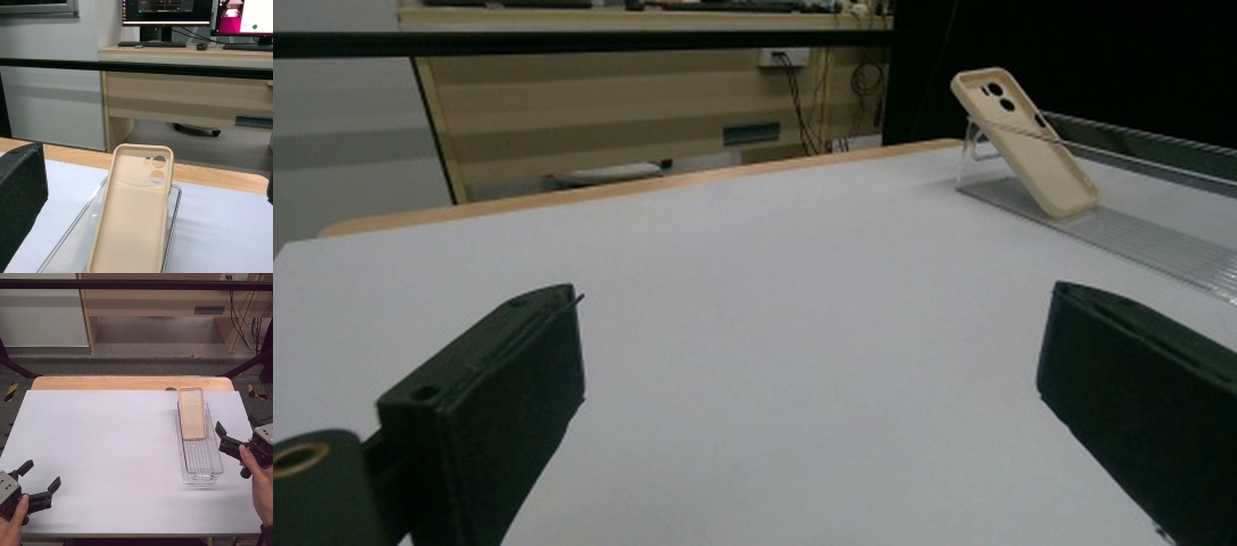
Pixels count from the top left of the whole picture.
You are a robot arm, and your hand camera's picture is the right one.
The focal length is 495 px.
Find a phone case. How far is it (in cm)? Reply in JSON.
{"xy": [1024, 141], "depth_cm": 46.7}
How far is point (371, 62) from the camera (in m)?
1.119
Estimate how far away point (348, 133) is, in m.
1.156
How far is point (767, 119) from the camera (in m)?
1.667
